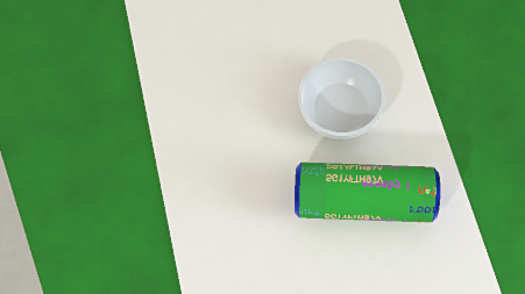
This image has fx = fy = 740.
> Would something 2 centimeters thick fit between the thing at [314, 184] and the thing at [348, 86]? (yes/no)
yes
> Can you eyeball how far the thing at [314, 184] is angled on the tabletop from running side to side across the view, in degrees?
4
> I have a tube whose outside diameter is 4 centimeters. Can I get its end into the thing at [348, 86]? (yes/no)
yes
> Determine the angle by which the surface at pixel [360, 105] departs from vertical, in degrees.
90
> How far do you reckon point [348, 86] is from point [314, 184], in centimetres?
14
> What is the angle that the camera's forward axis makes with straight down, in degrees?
23
